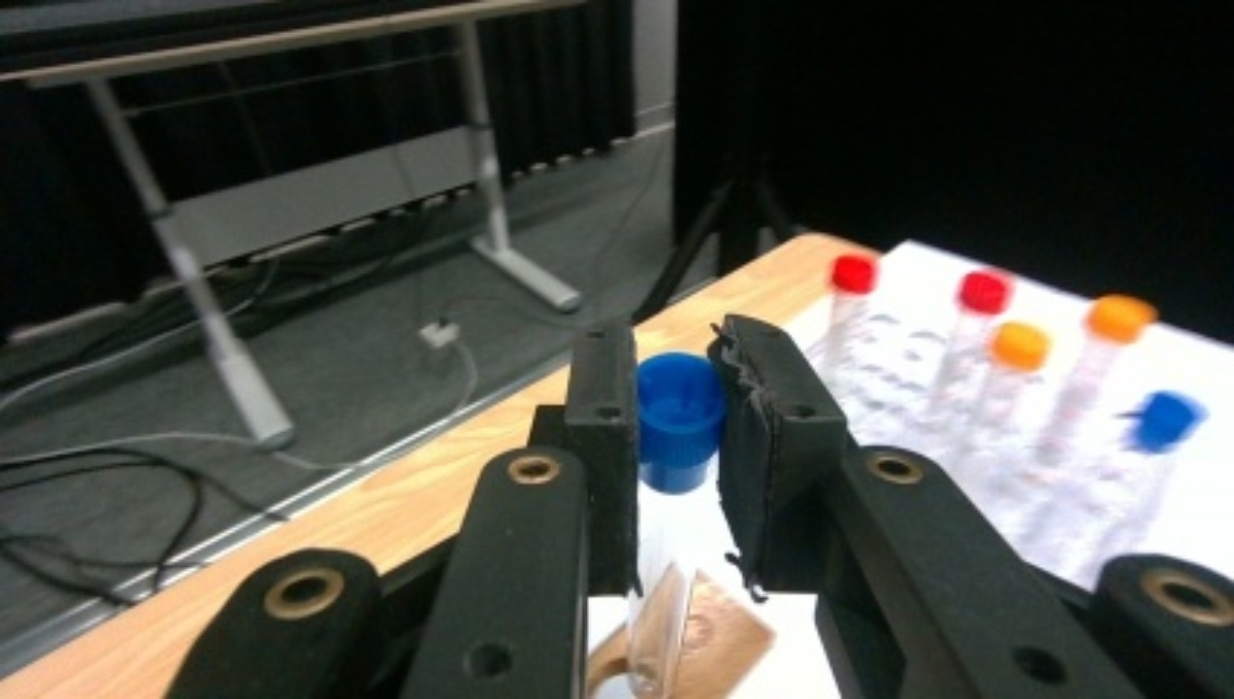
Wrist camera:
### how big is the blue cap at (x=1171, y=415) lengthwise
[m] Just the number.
0.022

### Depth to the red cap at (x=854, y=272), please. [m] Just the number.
0.284

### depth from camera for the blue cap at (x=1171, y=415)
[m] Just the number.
0.219

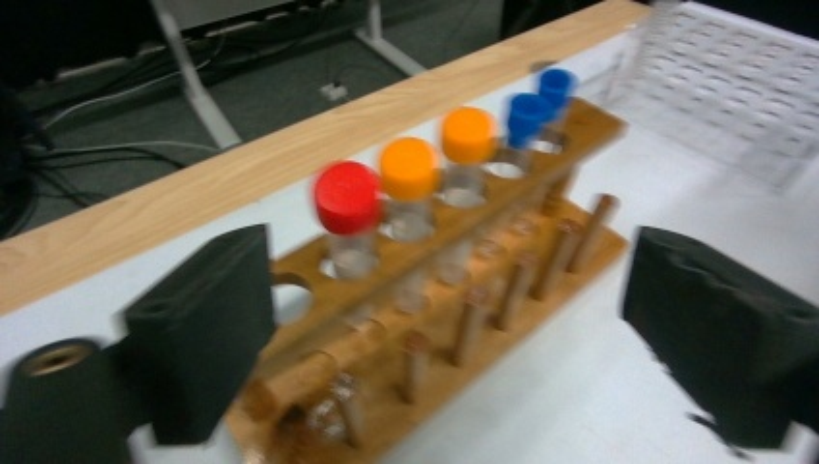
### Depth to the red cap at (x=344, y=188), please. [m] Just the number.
0.125

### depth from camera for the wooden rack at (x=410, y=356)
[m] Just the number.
0.160

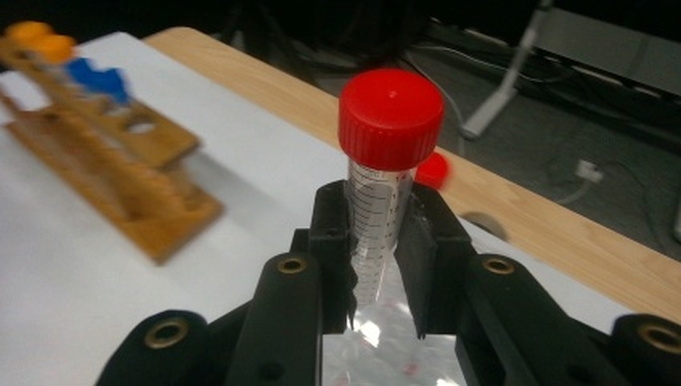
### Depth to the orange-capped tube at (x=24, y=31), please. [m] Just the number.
0.242

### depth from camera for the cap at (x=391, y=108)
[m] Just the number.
0.056

